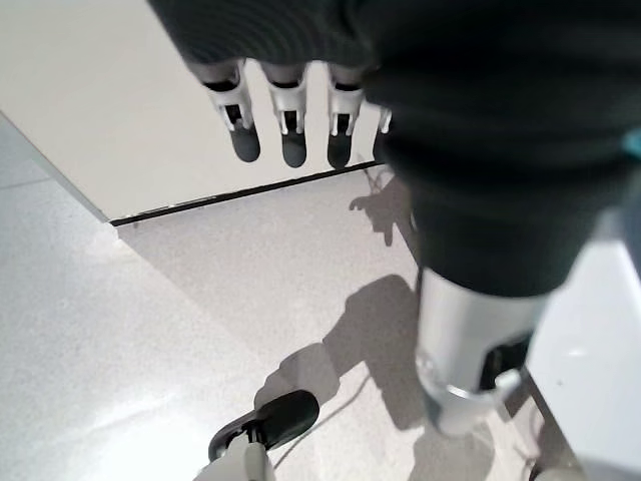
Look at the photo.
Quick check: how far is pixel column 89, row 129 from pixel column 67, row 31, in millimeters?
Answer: 139 mm
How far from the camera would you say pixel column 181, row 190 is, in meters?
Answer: 0.643 m
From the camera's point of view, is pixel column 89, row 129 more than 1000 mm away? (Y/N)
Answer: N
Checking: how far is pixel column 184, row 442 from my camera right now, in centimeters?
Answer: 53.6 cm
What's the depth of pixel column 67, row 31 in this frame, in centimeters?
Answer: 34.6 cm
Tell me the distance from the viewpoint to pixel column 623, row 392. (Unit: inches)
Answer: 16.2 in
